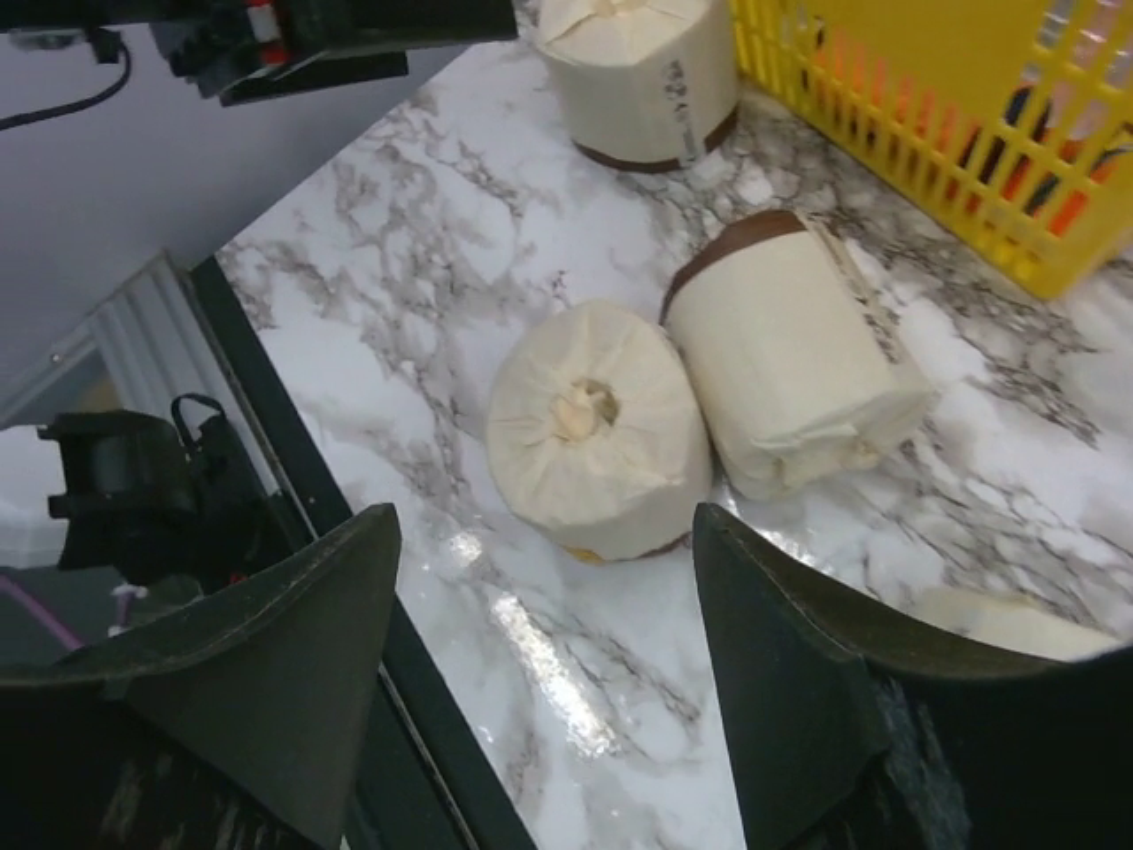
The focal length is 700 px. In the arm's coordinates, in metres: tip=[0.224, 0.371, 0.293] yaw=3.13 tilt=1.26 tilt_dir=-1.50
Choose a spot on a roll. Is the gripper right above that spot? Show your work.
Roll: pixel (599, 455)
Spot straight below the gripper: (691, 634)
Offset right in the picture ≈ -0.026 m
Offset up in the picture ≈ 0.073 m
Picture right, in the arm's axes = (cos(yaw), sin(yaw)) = (cos(3.13), sin(3.13)) = (-1.000, 0.012)
Picture up, in the arm's axes = (-sin(yaw), cos(yaw)) = (-0.012, -1.000)
Move = offset right · picture right + offset up · picture up = -0.026 · (-1.000, 0.012) + 0.073 · (-0.012, -1.000) = (0.025, -0.073) m
Target = tip + move = (0.224, 0.371) + (0.025, -0.073) = (0.249, 0.298) m
Length of the move = √(0.025² + (-0.073)²) = 0.077 m
Lined up (within 0.02 m)? 0.077 ≥ 0.02, so no
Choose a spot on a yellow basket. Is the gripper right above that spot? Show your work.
Yellow basket: pixel (988, 107)
Spot straight below the gripper: (691, 634)
Offset right in the picture ≈ 0.168 m
Offset up in the picture ≈ 0.214 m
Picture right, in the arm's axes = (cos(yaw), sin(yaw)) = (cos(3.13), sin(3.13)) = (-1.000, 0.012)
Picture up, in the arm's axes = (-sin(yaw), cos(yaw)) = (-0.012, -1.000)
Move = offset right · picture right + offset up · picture up = 0.168 · (-1.000, 0.012) + 0.214 · (-0.012, -1.000) = (-0.171, -0.212) m
Target = tip + move = (0.224, 0.371) + (-0.171, -0.212) = (0.053, 0.159) m
Length of the move = √((-0.171)² + (-0.212)²) = 0.272 m
Lined up (within 0.02 m)? 0.272 ≥ 0.02, so no
